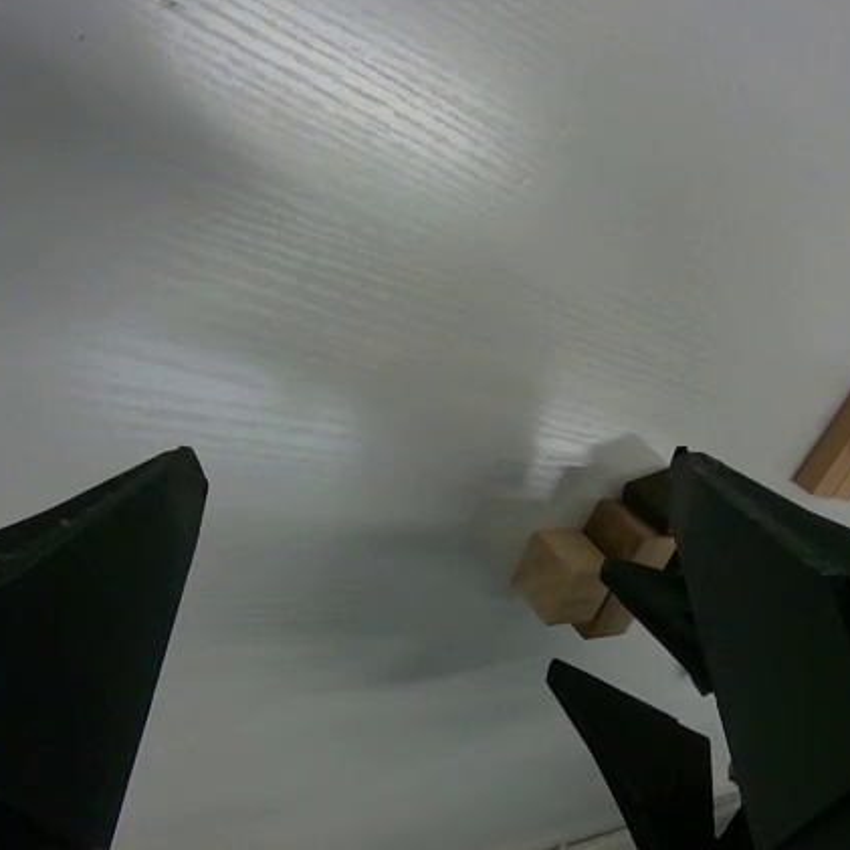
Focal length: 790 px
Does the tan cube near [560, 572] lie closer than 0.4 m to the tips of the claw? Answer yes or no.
yes
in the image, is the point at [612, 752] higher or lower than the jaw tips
lower
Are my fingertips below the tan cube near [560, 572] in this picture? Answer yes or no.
no
